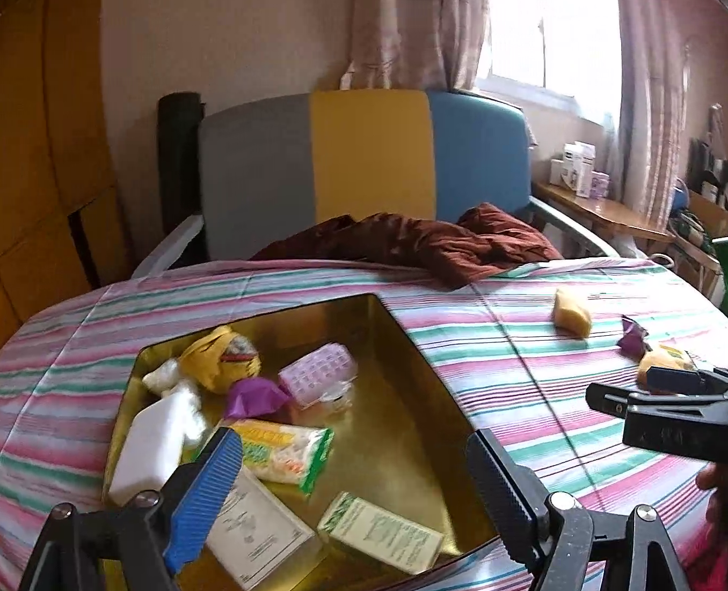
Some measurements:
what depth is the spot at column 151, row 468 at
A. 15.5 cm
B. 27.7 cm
A
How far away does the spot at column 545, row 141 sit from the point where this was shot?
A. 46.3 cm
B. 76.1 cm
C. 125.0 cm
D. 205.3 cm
C
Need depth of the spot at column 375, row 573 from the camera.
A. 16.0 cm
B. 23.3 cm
A
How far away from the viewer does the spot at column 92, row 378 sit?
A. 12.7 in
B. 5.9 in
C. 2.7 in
A
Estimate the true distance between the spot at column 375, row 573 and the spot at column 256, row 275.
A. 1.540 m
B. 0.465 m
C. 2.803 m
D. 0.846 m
B
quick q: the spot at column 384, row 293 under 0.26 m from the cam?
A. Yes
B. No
B
